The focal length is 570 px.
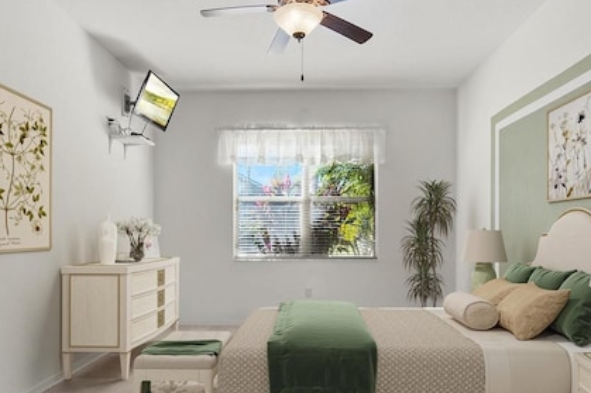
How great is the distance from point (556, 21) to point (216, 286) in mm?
4478

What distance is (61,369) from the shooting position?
4.34 metres

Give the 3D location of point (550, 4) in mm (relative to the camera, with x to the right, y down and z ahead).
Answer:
(1841, -1382, 4142)

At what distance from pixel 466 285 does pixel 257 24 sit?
11.5 feet

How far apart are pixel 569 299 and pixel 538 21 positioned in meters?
2.25

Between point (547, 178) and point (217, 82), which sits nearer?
point (547, 178)

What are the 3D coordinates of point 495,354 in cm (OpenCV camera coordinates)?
(104, 82, 294)

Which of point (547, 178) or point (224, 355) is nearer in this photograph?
point (224, 355)

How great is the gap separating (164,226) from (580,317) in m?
4.85

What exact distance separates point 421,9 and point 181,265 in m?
3.99

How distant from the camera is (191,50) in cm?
531

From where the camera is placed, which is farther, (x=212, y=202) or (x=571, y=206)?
(x=212, y=202)

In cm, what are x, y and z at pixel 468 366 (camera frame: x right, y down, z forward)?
(89, 88, 290)

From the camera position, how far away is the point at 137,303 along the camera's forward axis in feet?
14.9

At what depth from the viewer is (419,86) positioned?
666 centimetres

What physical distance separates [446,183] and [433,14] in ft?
8.16

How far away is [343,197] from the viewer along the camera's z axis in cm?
678

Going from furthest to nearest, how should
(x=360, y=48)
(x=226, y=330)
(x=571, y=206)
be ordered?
1. (x=226, y=330)
2. (x=360, y=48)
3. (x=571, y=206)

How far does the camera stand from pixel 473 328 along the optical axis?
11.5ft

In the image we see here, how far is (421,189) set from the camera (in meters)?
6.62

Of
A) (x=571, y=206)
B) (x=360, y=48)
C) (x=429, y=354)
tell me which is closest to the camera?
(x=429, y=354)

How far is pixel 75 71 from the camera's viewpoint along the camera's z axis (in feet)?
15.3

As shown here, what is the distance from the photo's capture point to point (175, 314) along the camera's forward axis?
5661mm
